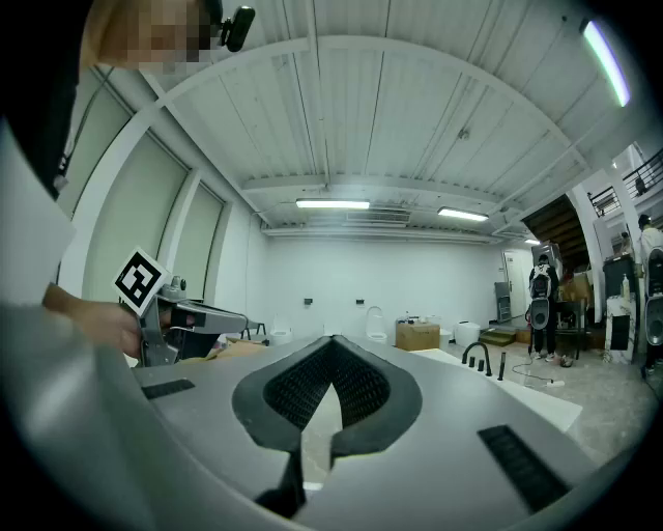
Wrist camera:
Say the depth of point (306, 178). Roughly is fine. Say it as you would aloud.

Two hundred nineteen centimetres.

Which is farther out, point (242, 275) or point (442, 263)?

Point (442, 263).

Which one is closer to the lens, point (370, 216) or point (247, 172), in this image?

Point (247, 172).

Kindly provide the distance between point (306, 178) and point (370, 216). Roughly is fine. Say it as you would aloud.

One hundred forty-two centimetres.

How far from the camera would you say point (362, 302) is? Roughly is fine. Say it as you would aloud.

Three hundred thirty-four centimetres.

